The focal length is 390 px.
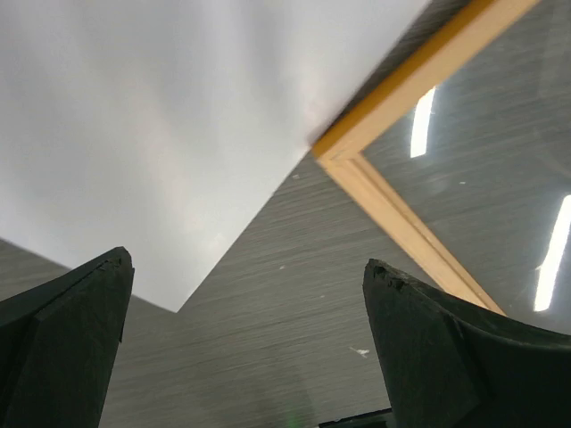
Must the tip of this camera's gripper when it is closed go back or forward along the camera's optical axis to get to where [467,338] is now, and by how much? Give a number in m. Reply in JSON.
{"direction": "back", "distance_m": 0.069}

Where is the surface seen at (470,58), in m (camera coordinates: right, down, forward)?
(0.104, -0.088, 0.224)

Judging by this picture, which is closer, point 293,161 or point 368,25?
point 368,25

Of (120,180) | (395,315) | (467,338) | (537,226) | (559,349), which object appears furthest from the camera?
(537,226)

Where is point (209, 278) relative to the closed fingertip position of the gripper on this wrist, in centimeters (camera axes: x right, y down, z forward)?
(-4.1, 2.8, 12.9)

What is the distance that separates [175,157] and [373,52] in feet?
0.412

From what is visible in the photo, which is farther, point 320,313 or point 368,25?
point 320,313

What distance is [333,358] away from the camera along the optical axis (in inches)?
13.65

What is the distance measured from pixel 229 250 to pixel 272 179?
6.1cm

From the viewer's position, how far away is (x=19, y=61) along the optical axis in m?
0.183

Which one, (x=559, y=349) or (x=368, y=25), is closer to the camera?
(x=559, y=349)

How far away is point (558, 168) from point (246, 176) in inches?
8.37

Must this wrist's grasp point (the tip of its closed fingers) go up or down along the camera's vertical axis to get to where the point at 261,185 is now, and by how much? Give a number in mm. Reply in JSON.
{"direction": "up", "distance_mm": 37}

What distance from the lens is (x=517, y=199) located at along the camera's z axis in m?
0.283

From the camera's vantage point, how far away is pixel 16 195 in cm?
22.0

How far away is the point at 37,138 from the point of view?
20.5 cm

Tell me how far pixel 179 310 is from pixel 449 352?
0.238 metres

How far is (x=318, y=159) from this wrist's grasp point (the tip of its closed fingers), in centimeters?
9.5

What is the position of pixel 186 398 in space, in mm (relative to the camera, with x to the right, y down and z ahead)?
(-91, 170, 348)

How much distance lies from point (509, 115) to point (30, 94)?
0.277 m

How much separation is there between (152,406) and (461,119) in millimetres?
346

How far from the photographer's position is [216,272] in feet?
0.904

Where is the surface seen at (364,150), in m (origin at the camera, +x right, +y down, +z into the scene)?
(0.048, -0.039, 0.243)

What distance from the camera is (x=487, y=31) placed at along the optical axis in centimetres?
19.7

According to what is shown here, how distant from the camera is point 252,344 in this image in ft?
1.055

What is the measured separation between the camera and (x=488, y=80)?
9.14 inches

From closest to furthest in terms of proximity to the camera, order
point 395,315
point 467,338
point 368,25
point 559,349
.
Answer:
point 559,349 < point 467,338 < point 395,315 < point 368,25
